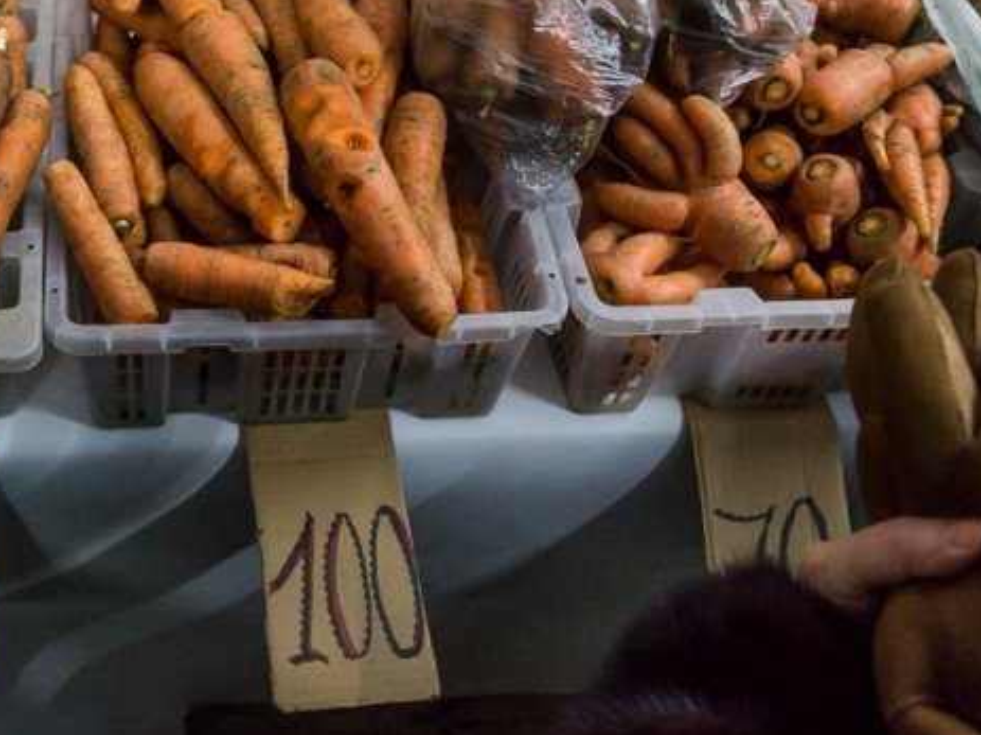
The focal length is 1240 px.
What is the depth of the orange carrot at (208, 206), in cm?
110.4
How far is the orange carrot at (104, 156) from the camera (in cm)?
110.0
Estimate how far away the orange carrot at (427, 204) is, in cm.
109.7
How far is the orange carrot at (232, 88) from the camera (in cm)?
111.3
